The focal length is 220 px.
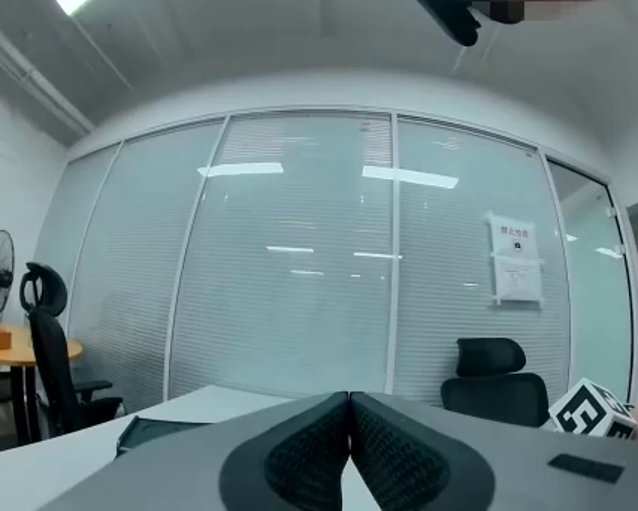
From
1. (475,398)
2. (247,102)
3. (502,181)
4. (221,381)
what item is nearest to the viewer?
(475,398)

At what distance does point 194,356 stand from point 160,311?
0.354m

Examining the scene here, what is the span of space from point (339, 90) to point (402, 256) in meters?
1.342

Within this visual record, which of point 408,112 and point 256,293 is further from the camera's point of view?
point 408,112

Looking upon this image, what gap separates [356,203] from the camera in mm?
1211

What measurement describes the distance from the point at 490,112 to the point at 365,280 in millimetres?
1703

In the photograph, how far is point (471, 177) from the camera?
1202 mm

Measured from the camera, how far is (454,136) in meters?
1.310

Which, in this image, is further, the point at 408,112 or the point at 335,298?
the point at 408,112

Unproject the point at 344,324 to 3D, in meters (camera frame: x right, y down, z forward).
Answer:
(0.117, 0.329, 1.027)

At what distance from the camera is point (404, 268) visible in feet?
3.541

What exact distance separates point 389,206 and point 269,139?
90.0cm

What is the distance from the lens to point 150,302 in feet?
3.972

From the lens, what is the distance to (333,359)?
0.985m

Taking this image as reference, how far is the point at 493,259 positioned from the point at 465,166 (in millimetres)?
625

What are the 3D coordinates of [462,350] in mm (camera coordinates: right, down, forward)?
(617, 403, 800)

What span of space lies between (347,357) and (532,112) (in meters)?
2.513

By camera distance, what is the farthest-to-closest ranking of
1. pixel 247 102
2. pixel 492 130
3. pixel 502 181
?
pixel 247 102
pixel 492 130
pixel 502 181

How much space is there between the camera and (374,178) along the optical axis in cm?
125.0

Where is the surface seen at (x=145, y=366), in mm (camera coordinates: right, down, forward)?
(-1060, 624, 1101)

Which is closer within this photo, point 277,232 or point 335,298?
point 335,298

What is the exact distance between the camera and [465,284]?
1.015 metres

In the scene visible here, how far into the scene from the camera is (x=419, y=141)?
131.6 cm
